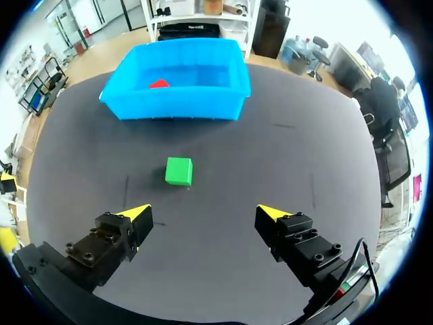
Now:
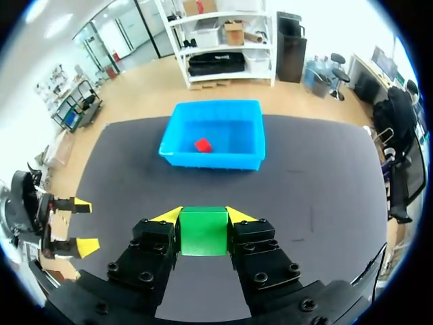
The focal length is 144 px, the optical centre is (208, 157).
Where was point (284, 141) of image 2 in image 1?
[268, 90]
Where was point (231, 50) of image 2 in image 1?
[206, 20]
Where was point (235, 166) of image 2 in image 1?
[203, 111]
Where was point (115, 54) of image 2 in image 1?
[86, 30]
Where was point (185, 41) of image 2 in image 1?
[159, 9]
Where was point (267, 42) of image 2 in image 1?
[247, 15]
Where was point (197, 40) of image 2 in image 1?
[172, 9]
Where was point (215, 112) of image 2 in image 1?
[180, 54]
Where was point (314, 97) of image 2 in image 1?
[291, 73]
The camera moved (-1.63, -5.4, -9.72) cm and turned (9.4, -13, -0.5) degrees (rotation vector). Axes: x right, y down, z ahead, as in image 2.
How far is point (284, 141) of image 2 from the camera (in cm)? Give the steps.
Same point in image 1: (268, 90)
Lens distortion: too large to triangulate
Depth ≈ 34.3 cm
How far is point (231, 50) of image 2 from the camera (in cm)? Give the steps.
Same point in image 1: (206, 20)
Lens distortion: too large to triangulate
Depth ≈ 149.5 cm
